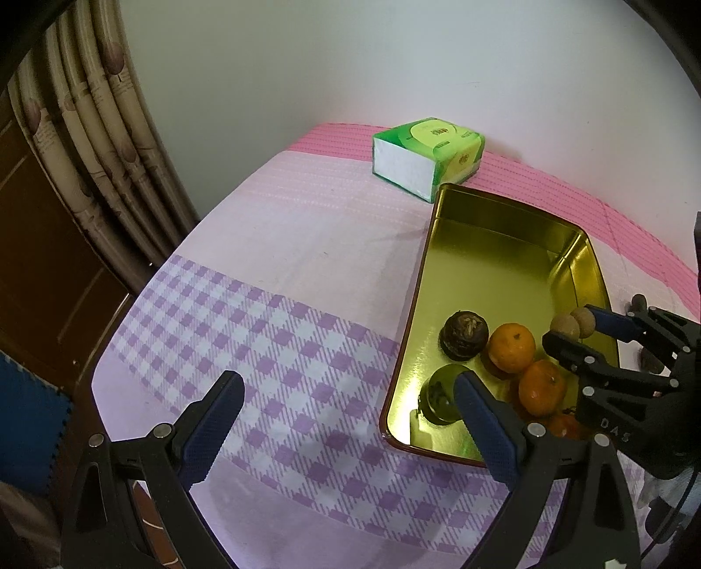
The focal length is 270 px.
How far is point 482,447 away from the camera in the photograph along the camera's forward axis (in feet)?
0.246

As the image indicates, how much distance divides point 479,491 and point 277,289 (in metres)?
0.232

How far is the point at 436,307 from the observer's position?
0.707 ft

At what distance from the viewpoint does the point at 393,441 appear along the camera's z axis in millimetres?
122

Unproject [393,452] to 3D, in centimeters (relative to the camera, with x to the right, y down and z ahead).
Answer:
(3.0, 10.3, 15.7)

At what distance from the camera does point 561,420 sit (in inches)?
5.12

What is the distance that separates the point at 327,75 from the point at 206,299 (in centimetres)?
45.2

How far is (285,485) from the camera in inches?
5.72

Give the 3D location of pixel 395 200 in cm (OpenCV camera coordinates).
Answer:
(5.5, -11.3, 29.9)

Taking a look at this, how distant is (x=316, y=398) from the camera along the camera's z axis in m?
0.180

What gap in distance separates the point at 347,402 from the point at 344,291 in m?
0.094

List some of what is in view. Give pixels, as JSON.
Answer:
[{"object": "tray", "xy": [420, 280]}]

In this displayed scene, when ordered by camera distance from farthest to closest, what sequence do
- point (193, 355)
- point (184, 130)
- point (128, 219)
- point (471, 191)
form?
1. point (128, 219)
2. point (184, 130)
3. point (471, 191)
4. point (193, 355)

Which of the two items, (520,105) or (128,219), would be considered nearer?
(520,105)

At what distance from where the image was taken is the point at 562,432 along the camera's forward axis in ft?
0.405

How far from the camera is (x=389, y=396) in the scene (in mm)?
135

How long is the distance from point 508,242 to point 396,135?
0.589 feet
